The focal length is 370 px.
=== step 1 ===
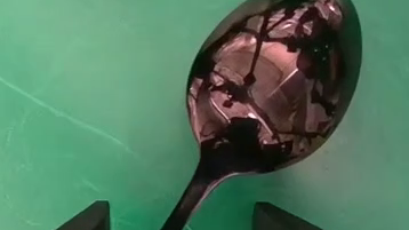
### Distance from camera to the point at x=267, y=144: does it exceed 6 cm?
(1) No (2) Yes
2

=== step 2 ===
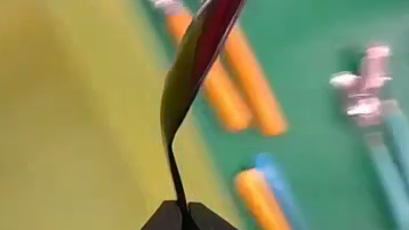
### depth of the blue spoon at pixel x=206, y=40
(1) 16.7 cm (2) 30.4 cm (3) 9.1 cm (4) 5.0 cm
3

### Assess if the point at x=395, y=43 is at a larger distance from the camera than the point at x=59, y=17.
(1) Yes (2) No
1

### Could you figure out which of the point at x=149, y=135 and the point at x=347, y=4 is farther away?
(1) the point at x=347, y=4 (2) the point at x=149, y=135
1

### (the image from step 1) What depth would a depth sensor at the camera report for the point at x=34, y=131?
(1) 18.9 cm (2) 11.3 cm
2

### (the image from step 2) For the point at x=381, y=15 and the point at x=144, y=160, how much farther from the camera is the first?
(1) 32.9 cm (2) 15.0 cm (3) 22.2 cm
3

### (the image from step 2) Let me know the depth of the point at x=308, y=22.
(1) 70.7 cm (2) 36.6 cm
2

